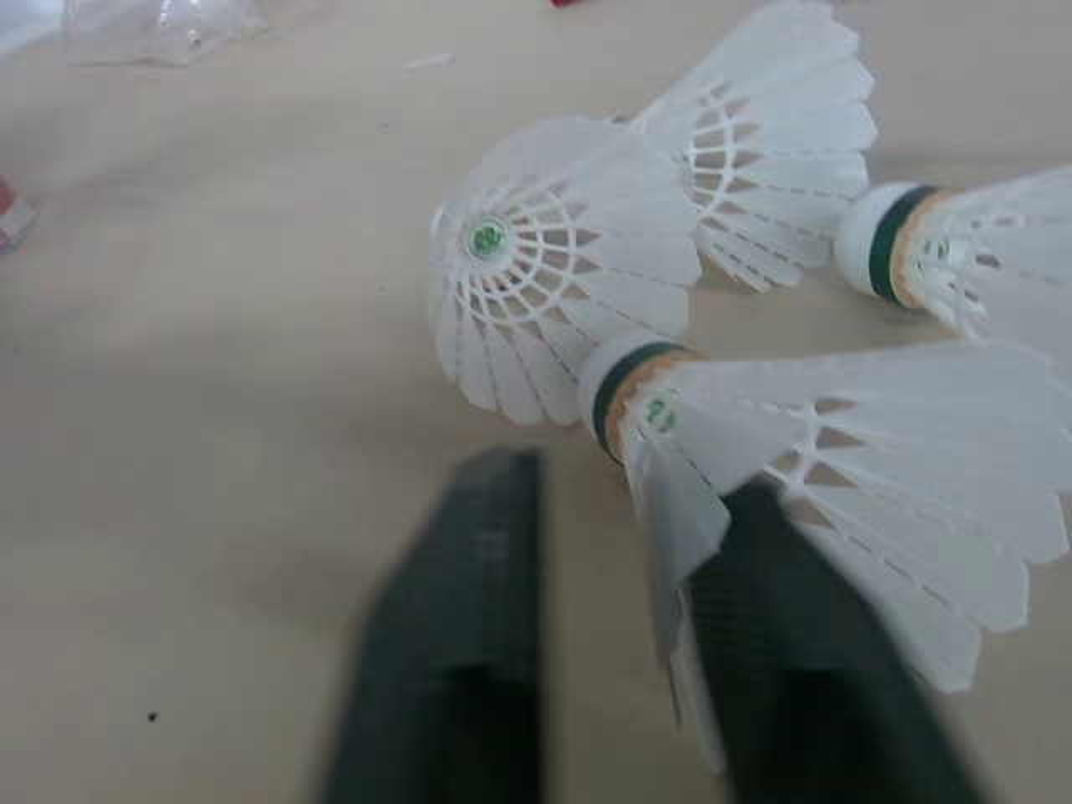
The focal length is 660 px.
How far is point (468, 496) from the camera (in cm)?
7.5
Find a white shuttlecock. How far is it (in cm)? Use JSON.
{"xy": [767, 126], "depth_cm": 15.6}
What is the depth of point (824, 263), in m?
0.163
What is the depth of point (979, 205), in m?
0.129
